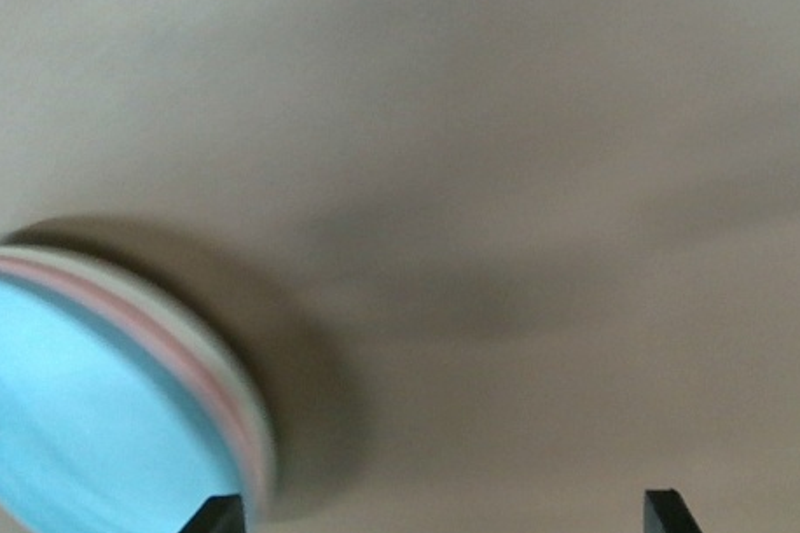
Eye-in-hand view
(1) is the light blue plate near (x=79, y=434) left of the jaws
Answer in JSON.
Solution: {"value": true}
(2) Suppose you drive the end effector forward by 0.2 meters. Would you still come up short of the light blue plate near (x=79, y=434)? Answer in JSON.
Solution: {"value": false}
